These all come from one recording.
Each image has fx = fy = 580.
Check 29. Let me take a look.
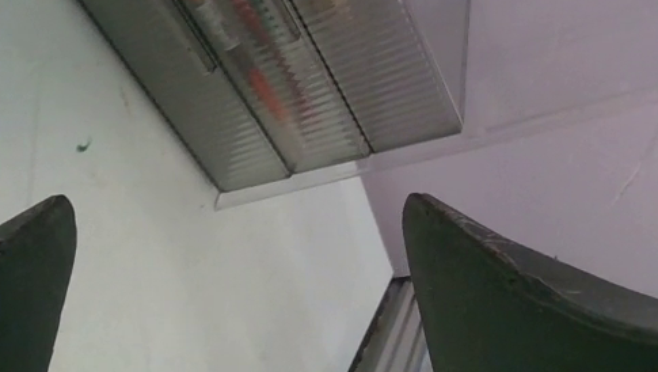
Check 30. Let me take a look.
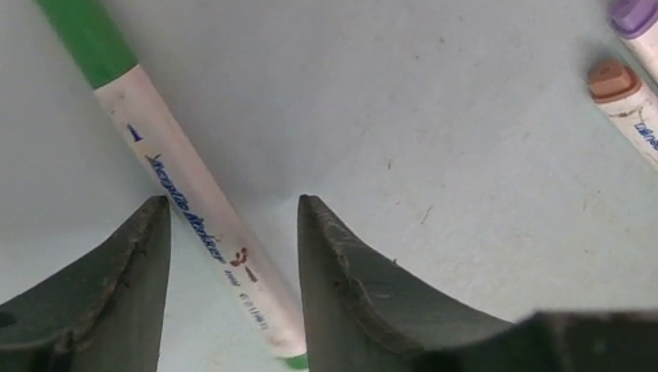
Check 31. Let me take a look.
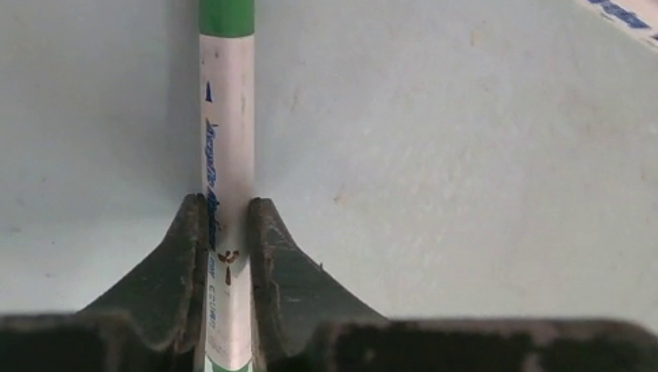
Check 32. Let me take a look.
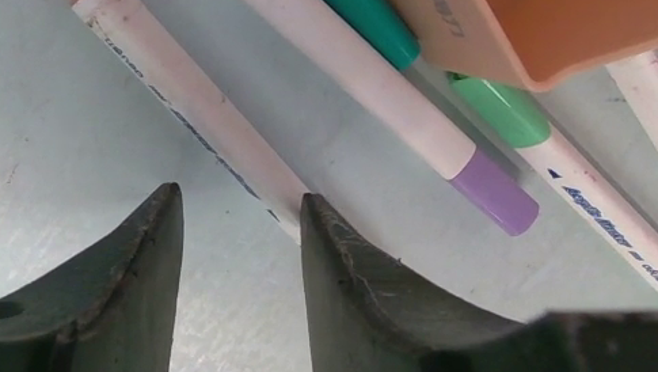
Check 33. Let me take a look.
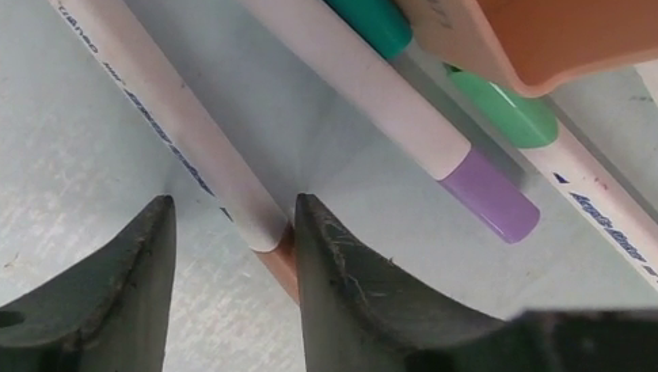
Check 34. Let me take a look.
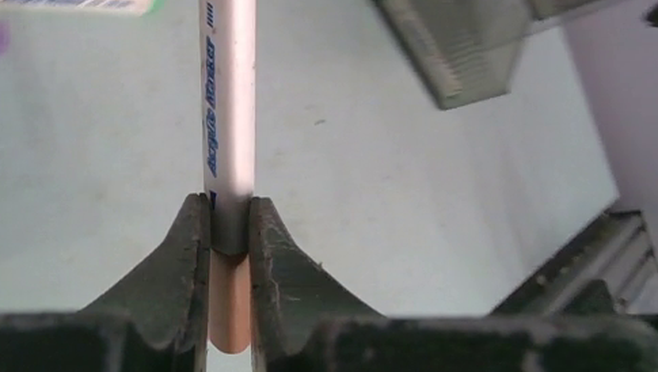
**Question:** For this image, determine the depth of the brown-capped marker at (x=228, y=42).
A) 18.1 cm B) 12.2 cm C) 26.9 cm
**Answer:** B

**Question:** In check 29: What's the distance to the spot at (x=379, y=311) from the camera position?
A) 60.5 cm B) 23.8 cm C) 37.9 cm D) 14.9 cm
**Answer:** A

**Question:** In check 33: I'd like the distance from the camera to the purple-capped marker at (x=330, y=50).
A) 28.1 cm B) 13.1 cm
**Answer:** B

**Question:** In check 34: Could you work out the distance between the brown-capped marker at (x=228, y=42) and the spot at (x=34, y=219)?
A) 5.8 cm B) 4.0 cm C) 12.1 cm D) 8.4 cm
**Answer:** C

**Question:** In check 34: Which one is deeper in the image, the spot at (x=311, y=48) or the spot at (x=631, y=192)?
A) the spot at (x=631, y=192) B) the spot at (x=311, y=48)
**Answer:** A

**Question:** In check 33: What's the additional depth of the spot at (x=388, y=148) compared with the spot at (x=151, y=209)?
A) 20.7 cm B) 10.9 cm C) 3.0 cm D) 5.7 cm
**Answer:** C

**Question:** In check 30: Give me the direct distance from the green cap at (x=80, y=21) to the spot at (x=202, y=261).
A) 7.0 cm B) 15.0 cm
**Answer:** A

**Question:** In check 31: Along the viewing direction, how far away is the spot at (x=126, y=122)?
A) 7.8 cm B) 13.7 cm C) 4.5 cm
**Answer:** B

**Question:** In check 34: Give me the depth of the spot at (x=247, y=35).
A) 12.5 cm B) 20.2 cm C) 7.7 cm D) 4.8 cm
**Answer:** A

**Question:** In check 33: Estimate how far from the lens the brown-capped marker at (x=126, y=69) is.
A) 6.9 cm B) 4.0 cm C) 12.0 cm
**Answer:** C

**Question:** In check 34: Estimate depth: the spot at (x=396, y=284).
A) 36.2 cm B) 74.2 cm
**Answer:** A

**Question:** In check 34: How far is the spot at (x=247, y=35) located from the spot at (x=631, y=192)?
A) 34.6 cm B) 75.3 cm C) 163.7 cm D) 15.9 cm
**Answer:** B

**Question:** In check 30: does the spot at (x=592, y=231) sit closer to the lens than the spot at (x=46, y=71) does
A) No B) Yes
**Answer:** A

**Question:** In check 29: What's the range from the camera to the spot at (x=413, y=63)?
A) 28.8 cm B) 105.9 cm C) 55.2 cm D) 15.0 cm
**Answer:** A

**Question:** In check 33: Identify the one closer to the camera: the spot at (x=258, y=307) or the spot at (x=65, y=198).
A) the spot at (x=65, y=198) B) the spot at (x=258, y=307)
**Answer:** A

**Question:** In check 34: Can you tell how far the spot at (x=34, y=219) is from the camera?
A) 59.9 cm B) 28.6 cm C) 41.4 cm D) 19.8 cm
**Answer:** D

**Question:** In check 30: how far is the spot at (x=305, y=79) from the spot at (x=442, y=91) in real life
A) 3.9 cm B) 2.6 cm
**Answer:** A

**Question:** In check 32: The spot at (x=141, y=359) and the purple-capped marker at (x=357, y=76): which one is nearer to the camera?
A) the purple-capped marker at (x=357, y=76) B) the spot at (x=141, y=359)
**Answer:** B

